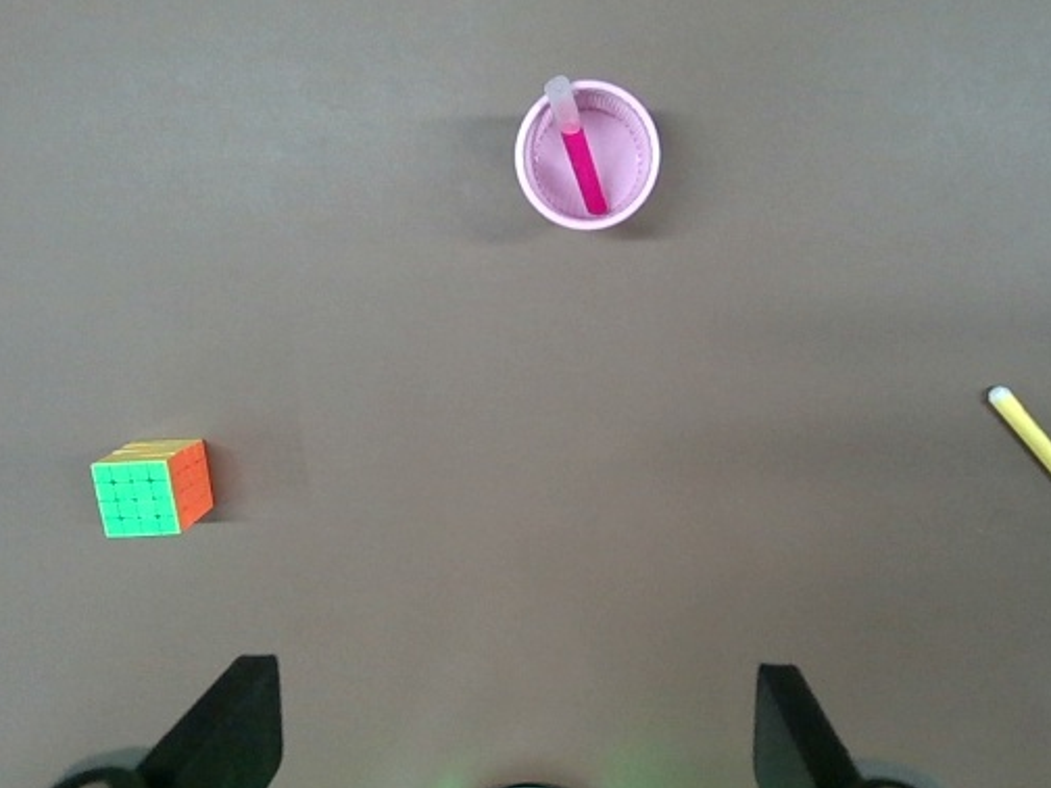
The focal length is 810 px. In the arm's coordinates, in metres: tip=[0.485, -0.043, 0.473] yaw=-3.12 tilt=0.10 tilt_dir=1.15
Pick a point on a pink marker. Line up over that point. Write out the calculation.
Pink marker: pixel (559, 88)
Where the gripper would land: (580, 378)
Gap right in the image ≈ -0.006 m
Gap up in the image ≈ 0.193 m
Image right, in the arm's axes = (cos(yaw), sin(yaw)) = (cos(-3.12), sin(-3.12)) = (-1.000, -0.022)
Image up, in the arm's axes = (-sin(yaw), cos(yaw)) = (0.022, -1.000)
Move = gap right · image right + gap up · image up = -0.006 · (-1.000, -0.022) + 0.193 · (0.022, -1.000) = (0.010, -0.193) m
New position = tip + move = (0.485, -0.043) + (0.010, -0.193) = (0.495, -0.236) m
Distance to move = √(0.010² + (-0.193)²) = 0.193 m
Lined up to begin with (within 0.02 m)? 0.193 ≥ 0.02, so no
